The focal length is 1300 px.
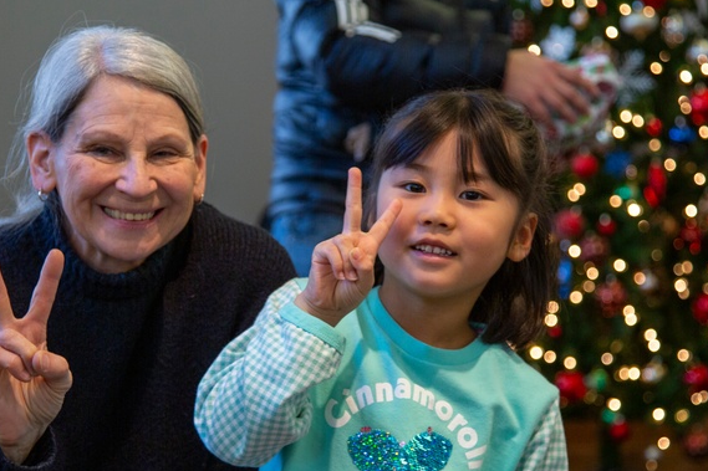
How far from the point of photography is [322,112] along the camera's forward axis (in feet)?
7.86

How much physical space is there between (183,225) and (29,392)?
34 centimetres

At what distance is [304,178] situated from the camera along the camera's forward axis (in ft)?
7.83

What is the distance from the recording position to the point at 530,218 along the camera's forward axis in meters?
1.62

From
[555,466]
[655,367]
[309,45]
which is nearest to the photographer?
[555,466]

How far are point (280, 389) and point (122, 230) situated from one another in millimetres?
355

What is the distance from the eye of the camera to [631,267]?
3927 mm

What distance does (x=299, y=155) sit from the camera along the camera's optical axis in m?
2.41

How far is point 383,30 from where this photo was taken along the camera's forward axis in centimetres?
231

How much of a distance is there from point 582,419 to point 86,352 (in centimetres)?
266

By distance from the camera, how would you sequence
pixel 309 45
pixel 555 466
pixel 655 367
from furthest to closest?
pixel 655 367 > pixel 309 45 > pixel 555 466

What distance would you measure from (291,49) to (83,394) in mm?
1044

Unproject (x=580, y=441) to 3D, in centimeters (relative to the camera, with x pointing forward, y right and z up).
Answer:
(492, 86, -79)

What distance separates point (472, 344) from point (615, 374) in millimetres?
2359

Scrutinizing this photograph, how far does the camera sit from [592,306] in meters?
3.89

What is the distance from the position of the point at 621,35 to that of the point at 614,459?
1.33m

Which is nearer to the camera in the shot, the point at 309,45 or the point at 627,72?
the point at 309,45

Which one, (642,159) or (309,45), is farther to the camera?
(642,159)

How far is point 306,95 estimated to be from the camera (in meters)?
2.43

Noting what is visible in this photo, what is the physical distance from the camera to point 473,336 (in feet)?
5.24

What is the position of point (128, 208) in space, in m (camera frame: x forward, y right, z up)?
(1.56, -0.27, 0.03)

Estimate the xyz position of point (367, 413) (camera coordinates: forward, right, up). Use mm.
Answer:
(1443, 15, -199)
